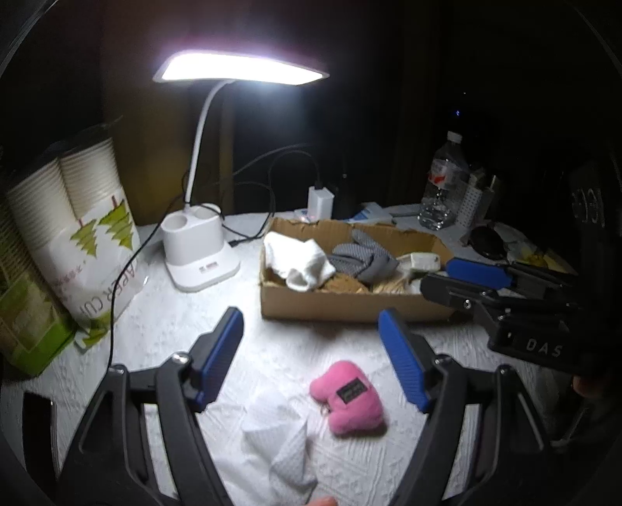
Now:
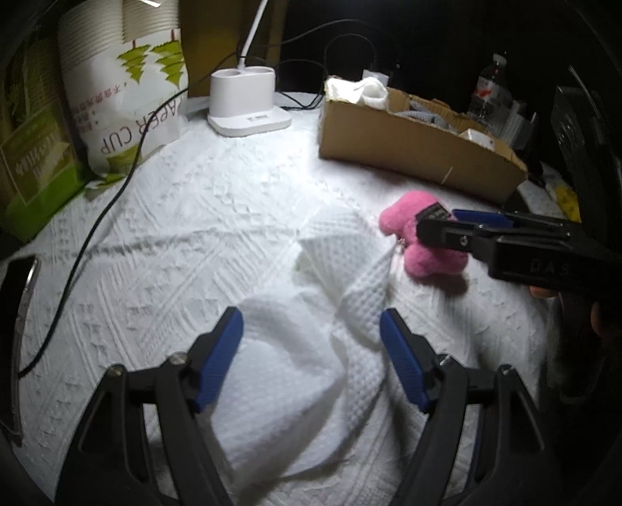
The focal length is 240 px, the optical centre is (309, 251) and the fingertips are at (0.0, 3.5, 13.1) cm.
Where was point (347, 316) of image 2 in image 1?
[277, 473]
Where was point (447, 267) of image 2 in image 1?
[362, 425]
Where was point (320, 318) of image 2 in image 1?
[261, 472]
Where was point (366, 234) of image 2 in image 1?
[287, 420]
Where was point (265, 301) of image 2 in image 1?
[225, 464]
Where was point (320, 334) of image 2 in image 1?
[262, 481]
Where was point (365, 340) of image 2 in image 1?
[292, 484]
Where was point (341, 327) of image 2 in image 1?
[275, 479]
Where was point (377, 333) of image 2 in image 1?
[298, 480]
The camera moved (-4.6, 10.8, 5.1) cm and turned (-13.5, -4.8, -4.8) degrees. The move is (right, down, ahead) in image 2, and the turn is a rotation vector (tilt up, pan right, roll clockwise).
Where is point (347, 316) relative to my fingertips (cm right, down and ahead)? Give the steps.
In image 1: (277, 473)
Lens distortion: too large to triangulate
Depth ≈ 11.7 cm
Right of the camera = (x − centre x) × depth ÷ focal length = (347 − 309) × 11.7 ÷ 240 = 1.9 cm
Down from the camera = (y − centre y) × depth ÷ focal length = (316 − 251) × 11.7 ÷ 240 = 3.2 cm
Offset = (right, down, depth) − fingertips = (1.9, 3.2, 11.7) − (0.0, 3.5, 13.1) = (1.9, -0.3, -1.4) cm
Between the fingers? yes
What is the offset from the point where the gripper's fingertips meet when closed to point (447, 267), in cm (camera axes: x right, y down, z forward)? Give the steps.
In image 1: (362, 425)
Lens distortion: too large to triangulate
Depth ≈ 14.6 cm
Right of the camera ≈ 9.5 cm
Down from the camera ≈ 1.1 cm
Offset = (right, down, depth) − fingertips = (9.5, 1.1, 14.6) − (0.0, 3.5, 13.1) = (9.5, -2.4, 1.5) cm
Between the fingers? no
